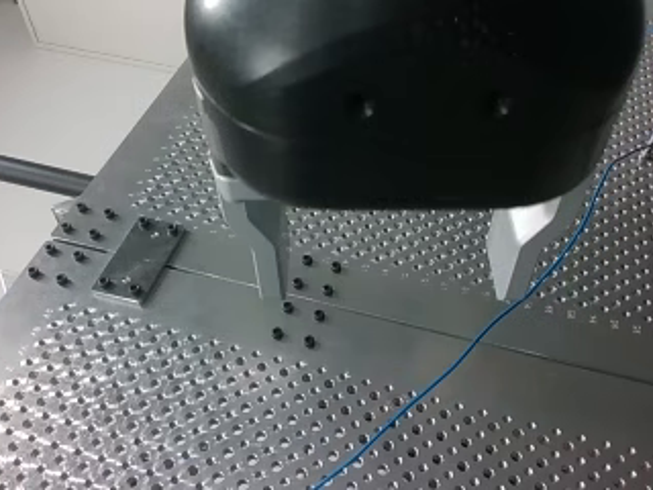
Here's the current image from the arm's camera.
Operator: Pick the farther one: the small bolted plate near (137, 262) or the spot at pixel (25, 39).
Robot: The spot at pixel (25, 39)
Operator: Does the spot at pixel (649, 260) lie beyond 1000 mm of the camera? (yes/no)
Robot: No
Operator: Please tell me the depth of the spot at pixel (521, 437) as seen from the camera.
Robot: 491 mm
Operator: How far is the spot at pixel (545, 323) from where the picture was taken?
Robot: 566 mm
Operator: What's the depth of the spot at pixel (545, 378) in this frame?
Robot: 528 mm
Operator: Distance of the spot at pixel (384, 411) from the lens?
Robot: 506 mm
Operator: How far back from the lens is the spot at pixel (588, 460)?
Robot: 479 mm
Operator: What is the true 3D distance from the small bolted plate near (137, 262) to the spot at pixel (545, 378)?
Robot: 390 mm
